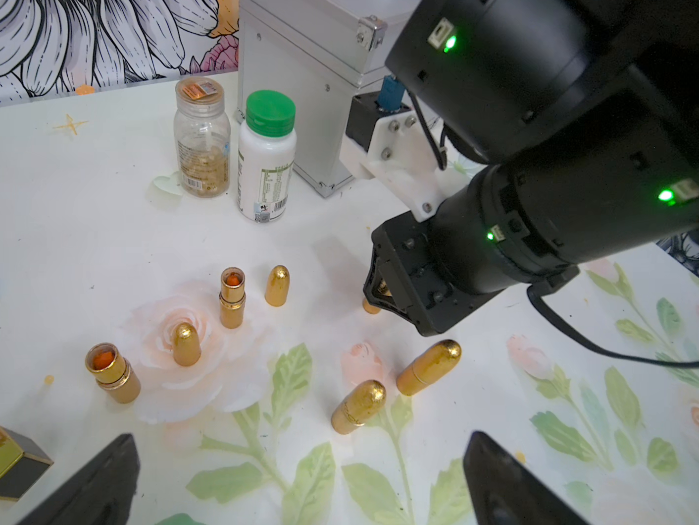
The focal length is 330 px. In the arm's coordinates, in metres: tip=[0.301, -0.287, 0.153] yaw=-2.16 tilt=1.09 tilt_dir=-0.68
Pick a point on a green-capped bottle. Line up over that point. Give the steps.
Green-capped bottle: pixel (267, 157)
Where the gripper would land: (266, 488)
Error right in the picture ≈ -0.020 m
Error up in the picture ≈ 0.217 m
Picture right, in the arm's axes = (cos(yaw), sin(yaw)) = (cos(-2.16), sin(-2.16)) = (-0.556, -0.831)
Picture up, in the arm's axes = (-sin(yaw), cos(yaw)) = (0.831, -0.556)
Move = error right × picture right + error up × picture up = -0.020 × (-0.556, -0.831) + 0.217 × (0.831, -0.556) = (0.191, -0.104) m
Goal = tip + move = (0.301, -0.287) + (0.191, -0.104) = (0.492, -0.391) m
Distance to move = √(0.191² + (-0.104)²) = 0.217 m
Already lined up (within 0.02 m)? 0.217 ≥ 0.02, so no
